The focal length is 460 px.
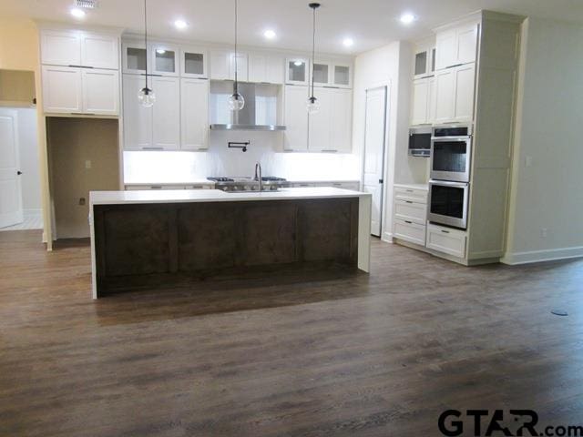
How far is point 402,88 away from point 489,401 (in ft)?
17.0

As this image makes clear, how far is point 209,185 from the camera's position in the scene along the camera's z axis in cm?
697

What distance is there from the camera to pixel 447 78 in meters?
5.86

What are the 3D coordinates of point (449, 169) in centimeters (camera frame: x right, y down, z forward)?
(200, -62, 588)

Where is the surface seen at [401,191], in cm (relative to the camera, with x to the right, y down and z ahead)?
(162, -40, 685)

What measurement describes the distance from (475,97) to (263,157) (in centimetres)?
358

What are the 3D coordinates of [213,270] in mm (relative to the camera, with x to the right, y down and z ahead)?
(-834, 561, 4965)

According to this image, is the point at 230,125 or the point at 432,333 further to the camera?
the point at 230,125

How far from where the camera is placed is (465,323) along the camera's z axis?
3820mm

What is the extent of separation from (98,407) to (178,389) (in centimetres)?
43

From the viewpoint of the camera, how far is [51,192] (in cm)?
666

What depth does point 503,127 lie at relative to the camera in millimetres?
5688

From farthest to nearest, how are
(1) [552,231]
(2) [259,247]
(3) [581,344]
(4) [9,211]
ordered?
(4) [9,211] > (1) [552,231] > (2) [259,247] > (3) [581,344]

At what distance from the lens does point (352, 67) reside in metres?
7.90

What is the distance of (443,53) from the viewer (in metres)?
5.95

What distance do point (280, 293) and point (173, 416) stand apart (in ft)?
7.20

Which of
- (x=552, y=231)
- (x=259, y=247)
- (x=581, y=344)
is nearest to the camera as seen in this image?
(x=581, y=344)

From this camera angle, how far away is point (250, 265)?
505 centimetres

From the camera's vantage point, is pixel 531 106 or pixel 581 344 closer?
pixel 581 344

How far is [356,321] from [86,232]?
5.00m

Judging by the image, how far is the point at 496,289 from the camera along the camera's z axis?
4.78m

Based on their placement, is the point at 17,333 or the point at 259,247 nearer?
the point at 17,333

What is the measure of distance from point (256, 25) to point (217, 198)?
9.16 ft
